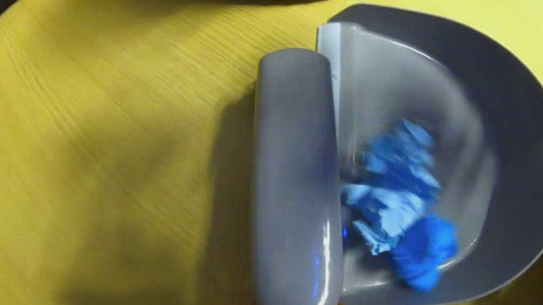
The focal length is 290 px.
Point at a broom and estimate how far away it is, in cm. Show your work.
Position in the image: (293, 189)
Edges: (253, 274), (339, 270)
Apparent size = √((339 - 253)² + (274 - 270)²) = 86 px
True size ≈ 3.2 cm
Depth = focal length · true size / apparent size = 290 · 3.2 / 86 = 10.8 cm
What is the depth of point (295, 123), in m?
0.115
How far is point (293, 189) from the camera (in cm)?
10.6
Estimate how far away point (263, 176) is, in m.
0.109
